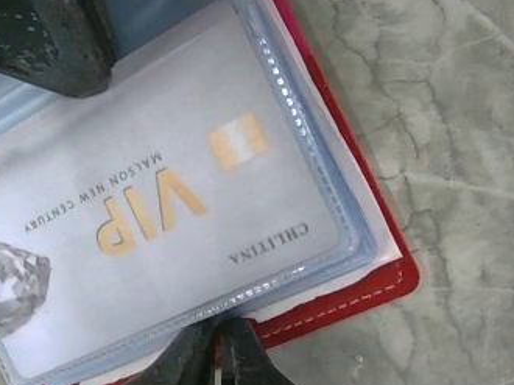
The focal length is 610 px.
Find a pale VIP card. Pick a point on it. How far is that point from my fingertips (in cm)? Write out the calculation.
Where the fingertips would meet: pixel (229, 322), depth: about 14.9 cm
Pale VIP card: pixel (142, 201), depth: about 13.3 cm
Forward = object depth - fingertip depth = 13.3 - 14.9 = -1.6 cm
Right of the fingertips: about -1.8 cm
Down from the fingertips: about -2.8 cm
Distance = sqrt(forward^2 + right^2 + down^2) = sqrt((-1.6)^2 + (-1.8)^2 + (-2.8)^2) = 3.7 cm
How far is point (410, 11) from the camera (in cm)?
12.2
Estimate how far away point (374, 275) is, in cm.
14.1
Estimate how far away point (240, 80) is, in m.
0.122
